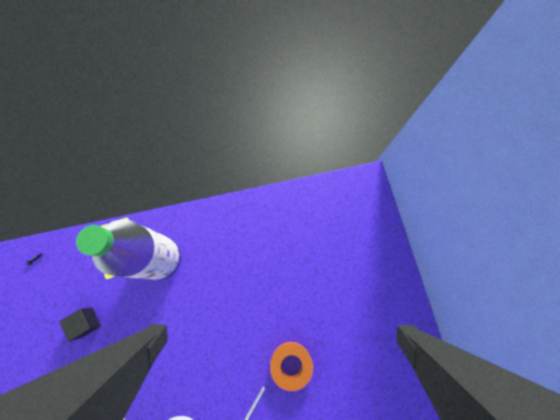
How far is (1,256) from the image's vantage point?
0.487 m

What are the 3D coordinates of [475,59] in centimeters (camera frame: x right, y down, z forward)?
(18.7, -14.4, 29.4)

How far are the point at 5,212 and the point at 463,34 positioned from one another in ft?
7.820

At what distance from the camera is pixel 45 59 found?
154.6 centimetres

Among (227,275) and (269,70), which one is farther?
(269,70)

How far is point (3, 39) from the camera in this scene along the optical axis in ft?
5.147

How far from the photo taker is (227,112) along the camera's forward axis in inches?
58.74

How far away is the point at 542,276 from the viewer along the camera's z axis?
0.899ft

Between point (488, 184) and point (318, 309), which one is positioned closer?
point (488, 184)

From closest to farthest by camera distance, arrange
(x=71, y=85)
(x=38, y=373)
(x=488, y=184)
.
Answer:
(x=488, y=184), (x=38, y=373), (x=71, y=85)

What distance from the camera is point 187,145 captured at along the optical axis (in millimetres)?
1445

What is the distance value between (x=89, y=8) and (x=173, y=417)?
6.560 feet

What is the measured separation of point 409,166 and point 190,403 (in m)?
0.468

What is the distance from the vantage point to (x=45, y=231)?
133.2cm

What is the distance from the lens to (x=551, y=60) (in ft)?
0.743

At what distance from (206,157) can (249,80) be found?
0.453 m

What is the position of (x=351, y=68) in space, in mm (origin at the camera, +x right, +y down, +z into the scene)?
(363, -718, 1568)
